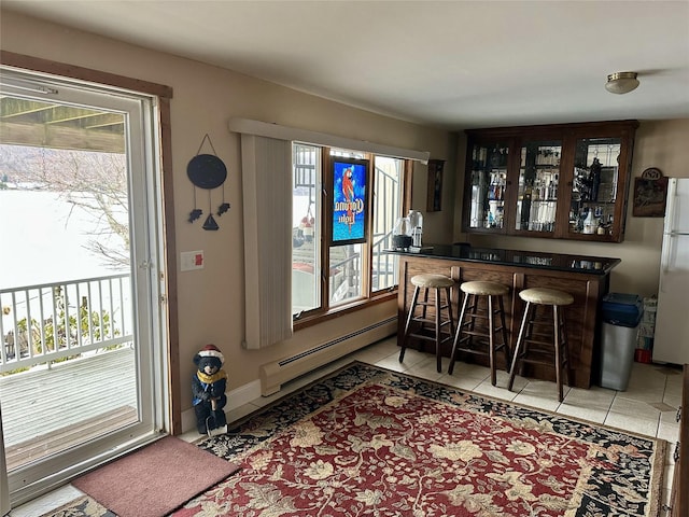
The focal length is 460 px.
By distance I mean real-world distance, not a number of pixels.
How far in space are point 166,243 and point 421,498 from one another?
76.7 inches

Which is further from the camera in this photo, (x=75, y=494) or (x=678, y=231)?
(x=678, y=231)

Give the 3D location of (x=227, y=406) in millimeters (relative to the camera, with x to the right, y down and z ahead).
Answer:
(-802, 1017, 3152)

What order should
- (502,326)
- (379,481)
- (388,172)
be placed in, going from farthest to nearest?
(388,172)
(502,326)
(379,481)

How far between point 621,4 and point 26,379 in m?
4.11

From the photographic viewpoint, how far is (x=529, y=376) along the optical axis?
3879mm

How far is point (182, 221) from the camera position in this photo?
274cm

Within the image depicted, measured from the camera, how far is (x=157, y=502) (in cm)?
223

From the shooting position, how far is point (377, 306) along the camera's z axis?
15.3 feet

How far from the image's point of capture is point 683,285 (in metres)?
4.07

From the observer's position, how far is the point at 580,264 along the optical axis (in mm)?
3795

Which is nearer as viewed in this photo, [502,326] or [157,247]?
[157,247]

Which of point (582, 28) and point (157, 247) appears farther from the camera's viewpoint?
point (157, 247)

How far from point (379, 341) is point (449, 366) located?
0.95 meters

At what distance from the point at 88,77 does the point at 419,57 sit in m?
1.73

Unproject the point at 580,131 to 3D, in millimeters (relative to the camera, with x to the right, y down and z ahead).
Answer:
(2427, -1299, 4715)

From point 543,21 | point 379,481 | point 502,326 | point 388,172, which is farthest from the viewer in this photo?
point 388,172

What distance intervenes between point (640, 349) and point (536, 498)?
2.73m

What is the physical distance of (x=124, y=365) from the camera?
11.1 feet

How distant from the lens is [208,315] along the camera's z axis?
298 centimetres

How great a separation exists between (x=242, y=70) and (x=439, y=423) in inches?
104

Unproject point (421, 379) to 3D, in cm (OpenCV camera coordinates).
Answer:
(63, 100, 378)

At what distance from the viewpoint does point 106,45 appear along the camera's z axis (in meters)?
2.31
